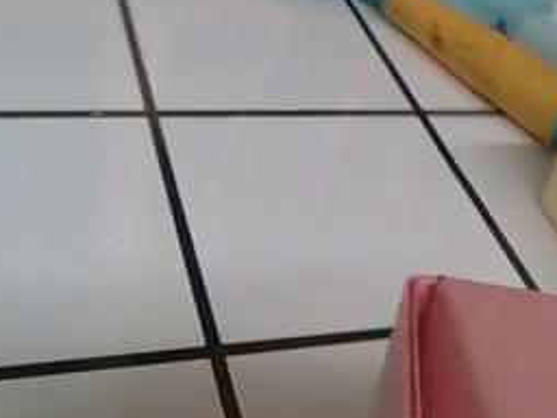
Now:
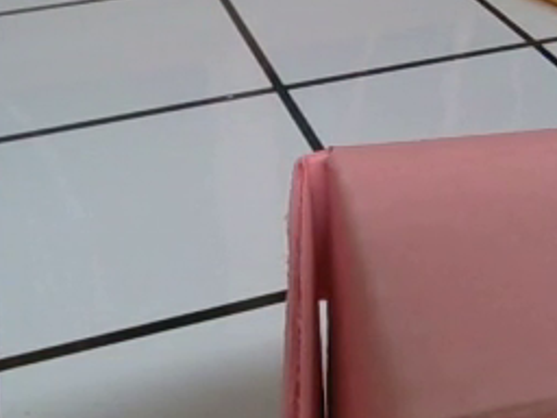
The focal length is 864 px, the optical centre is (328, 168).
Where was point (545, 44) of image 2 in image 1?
[430, 116]
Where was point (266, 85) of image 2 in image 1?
[138, 107]
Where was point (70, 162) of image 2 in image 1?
out of view
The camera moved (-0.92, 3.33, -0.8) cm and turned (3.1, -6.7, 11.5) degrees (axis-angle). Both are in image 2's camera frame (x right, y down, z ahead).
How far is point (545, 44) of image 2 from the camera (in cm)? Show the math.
Same point in image 1: (430, 116)
Lens distortion: small
With the camera's turn undone = (430, 116) rotated by (-3.1, 6.7, -11.5) degrees = (525, 132)
Disparity in y = 132 - 44 = 88 px
Pixels from centre = 132 - 168 = -36 px
Depth = (focal length * move down - pixels from centre * move ahead) / disparity = (864 * 3.33 - (-36) * (-0.8)) / 88 = (2877.12 - 28.8) / 88 = 2848.32 / 88 = 32.4 cm
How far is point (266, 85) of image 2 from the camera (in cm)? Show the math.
Same point in image 1: (138, 107)
Lens distortion: small
With the camera's turn undone = (138, 107) rotated by (-3.1, 6.7, -11.5) degrees = (238, 183)
Disparity in y = 183 - 85 = 98 px
Pixels from centre = 183 - 168 = 15 px
Depth = (focal length * move down - pixels from centre * move ahead) / disparity = (864 * 3.33 - 15 * (-0.8)) / 98 = (2877.12 - (-12)) / 98 = 2889.12 / 98 = 29.5 cm
